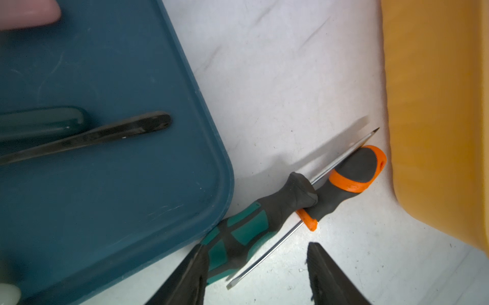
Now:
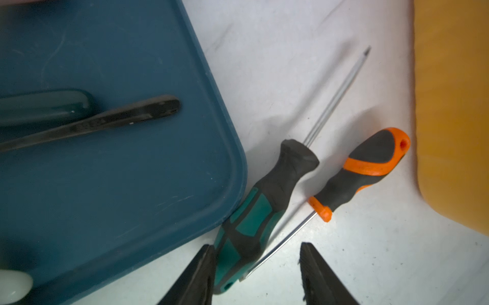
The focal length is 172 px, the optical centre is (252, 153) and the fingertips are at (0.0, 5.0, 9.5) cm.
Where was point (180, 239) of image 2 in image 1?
[170, 247]
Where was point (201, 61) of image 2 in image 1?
[191, 81]
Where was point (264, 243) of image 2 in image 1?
[251, 254]
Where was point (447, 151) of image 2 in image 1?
[415, 160]
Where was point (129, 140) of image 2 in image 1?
[121, 153]
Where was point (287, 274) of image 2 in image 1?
[275, 279]
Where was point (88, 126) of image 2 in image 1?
[82, 140]
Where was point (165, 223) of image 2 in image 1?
[155, 232]
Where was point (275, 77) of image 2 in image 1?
[260, 94]
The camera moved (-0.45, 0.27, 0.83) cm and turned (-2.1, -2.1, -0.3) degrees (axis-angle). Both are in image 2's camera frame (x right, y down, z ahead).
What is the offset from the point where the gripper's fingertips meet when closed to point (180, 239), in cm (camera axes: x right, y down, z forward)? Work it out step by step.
In image 1: (170, 247)
Lens distortion: small
Without the rotation = (170, 247) rotated by (2.1, 2.1, 0.3) degrees = (179, 237)
Disparity in y = 237 - 239 = -2 px, too small to triangulate
Estimated depth ~ 10.4 cm
Right of the camera ~ -4.4 cm
Down from the camera ~ 4.9 cm
From the fingertips = (right, down, depth) - fingertips = (-4.4, 4.9, 10.4) - (0.0, 5.0, 9.5) = (-4.4, -0.1, 0.9) cm
If I closed now, would that point be between the fingertips? maybe
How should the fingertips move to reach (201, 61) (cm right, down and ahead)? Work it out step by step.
In image 1: (191, 81)
Lens distortion: small, but non-square pixels can throw off triangulation
Estimated depth ~ 9.7 cm
Right of the camera ~ -2.9 cm
Down from the camera ~ -4.8 cm
From the fingertips = (right, down, depth) - fingertips = (-2.9, -4.8, 9.7) - (0.0, 5.0, 9.5) = (-2.9, -9.8, 0.2) cm
If I closed now, would that point be between the fingertips? no
